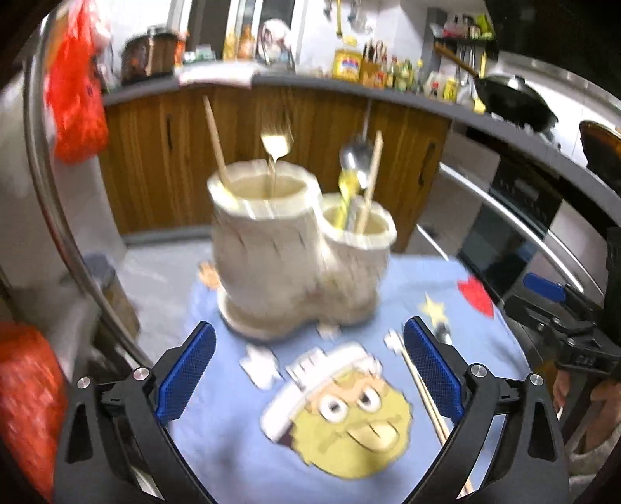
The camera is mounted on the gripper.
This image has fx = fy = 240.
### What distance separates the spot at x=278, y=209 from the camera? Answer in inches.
6.0

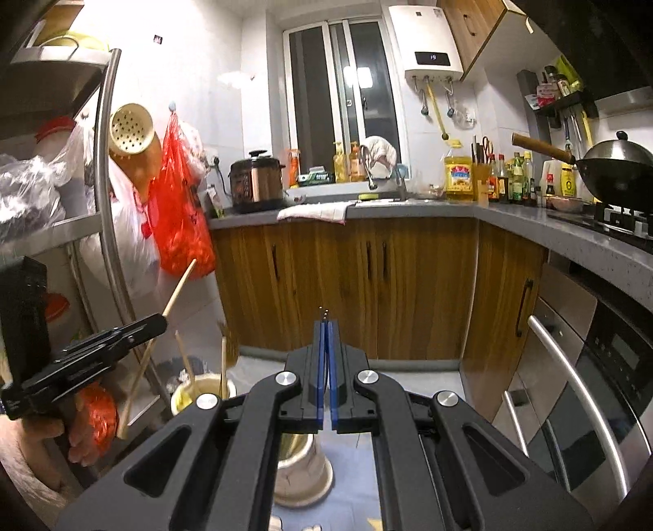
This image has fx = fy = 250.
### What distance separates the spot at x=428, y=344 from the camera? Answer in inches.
40.8

